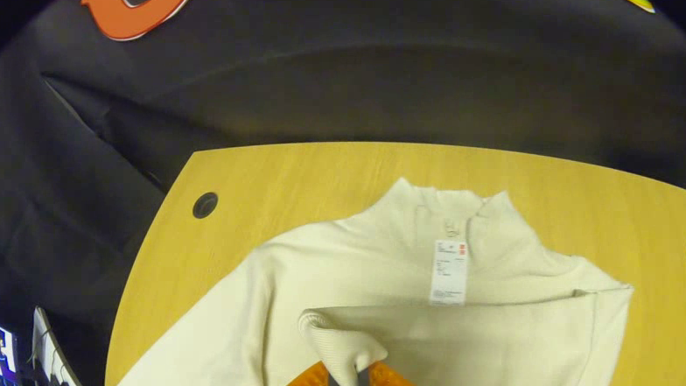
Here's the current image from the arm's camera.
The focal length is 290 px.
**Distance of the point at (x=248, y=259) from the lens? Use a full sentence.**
The z-distance from the camera to the point at (x=248, y=259) is 34.8 centimeters.

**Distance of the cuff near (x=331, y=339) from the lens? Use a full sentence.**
The z-distance from the camera to the cuff near (x=331, y=339) is 11.7 centimeters.

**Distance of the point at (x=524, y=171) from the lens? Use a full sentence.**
The z-distance from the camera to the point at (x=524, y=171) is 34.0 centimeters.

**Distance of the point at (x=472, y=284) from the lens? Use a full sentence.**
The z-distance from the camera to the point at (x=472, y=284) is 25.4 centimeters.

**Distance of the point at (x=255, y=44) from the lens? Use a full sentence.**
The z-distance from the camera to the point at (x=255, y=44) is 33.6 centimeters.

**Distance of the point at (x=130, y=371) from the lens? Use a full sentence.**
The z-distance from the camera to the point at (x=130, y=371) is 27.1 centimeters.

